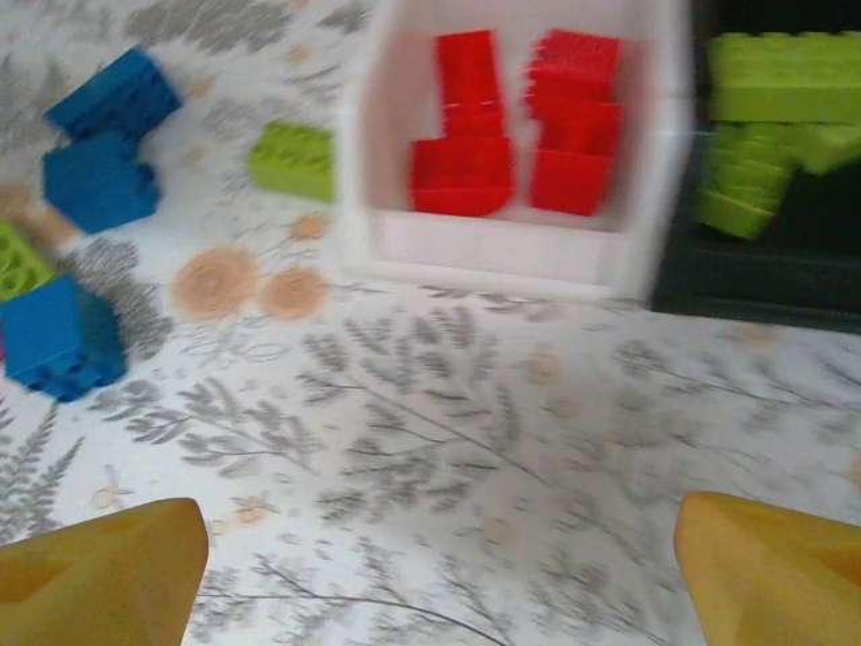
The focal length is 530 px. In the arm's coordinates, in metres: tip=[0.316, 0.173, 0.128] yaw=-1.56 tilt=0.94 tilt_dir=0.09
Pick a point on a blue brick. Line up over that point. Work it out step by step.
Blue brick: at (61, 330)
Where the gripper would land: (471, 566)
Error right in the image: about -0.163 m
Error up in the image: about 0.089 m
Image right, in the arm's axes = (cos(yaw), sin(yaw)) = (cos(-1.56), sin(-1.56)) = (0.011, -1.000)
Image up, in the arm's axes = (-sin(yaw), cos(yaw)) = (1.000, 0.011)
Move = error right * image right + error up * image up = -0.163 * (0.011, -1.000) + 0.089 * (1.000, 0.011) = (0.087, 0.164) m
Goal = tip + move = (0.316, 0.173) + (0.087, 0.164) = (0.403, 0.337) m
Distance to move = sqrt(0.087^2 + 0.164^2) = 0.186 m
Lined up before the move (within 0.02 m)? 0.186 >= 0.02, so no
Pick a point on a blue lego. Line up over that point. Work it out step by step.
Blue lego: at (127, 97)
Where the gripper would land: (471, 566)
Error right in the image: about -0.175 m
Error up in the image: about 0.233 m
Image right, in the arm's axes = (cos(yaw), sin(yaw)) = (cos(-1.56), sin(-1.56)) = (0.011, -1.000)
Image up, in the arm's axes = (-sin(yaw), cos(yaw)) = (1.000, 0.011)
Move = error right * image right + error up * image up = -0.175 * (0.011, -1.000) + 0.233 * (1.000, 0.011) = (0.231, 0.178) m
Goal = tip + move = (0.316, 0.173) + (0.231, 0.178) = (0.547, 0.351) m
Distance to move = sqrt(0.231^2 + 0.178^2) = 0.292 m
Lined up before the move (within 0.02 m)? 0.292 >= 0.02, so no
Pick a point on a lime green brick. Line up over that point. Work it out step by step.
Lime green brick: at (291, 155)
Where the gripper would land: (471, 566)
Error right in the image: about -0.078 m
Error up in the image: about 0.183 m
Image right, in the arm's axes = (cos(yaw), sin(yaw)) = (cos(-1.56), sin(-1.56)) = (0.011, -1.000)
Image up, in the arm's axes = (-sin(yaw), cos(yaw)) = (1.000, 0.011)
Move = error right * image right + error up * image up = -0.078 * (0.011, -1.000) + 0.183 * (1.000, 0.011) = (0.182, 0.080) m
Goal = tip + move = (0.316, 0.173) + (0.182, 0.080) = (0.498, 0.253) m
Distance to move = sqrt(0.182^2 + 0.080^2) = 0.199 m
Lined up before the move (within 0.02 m)? 0.199 >= 0.02, so no
